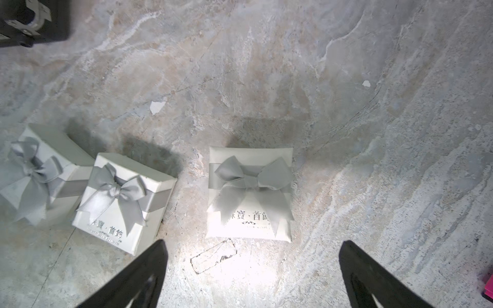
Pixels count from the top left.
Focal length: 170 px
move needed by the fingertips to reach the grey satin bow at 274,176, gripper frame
0.8 inches to the right, 0.2 inches up, 2.3 inches forward
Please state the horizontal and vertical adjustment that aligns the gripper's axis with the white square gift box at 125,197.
4.8 inches to the left, 0.9 inches down
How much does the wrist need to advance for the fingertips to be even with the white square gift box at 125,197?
2.7 inches
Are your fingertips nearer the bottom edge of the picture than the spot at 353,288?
no
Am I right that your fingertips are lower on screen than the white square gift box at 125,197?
yes
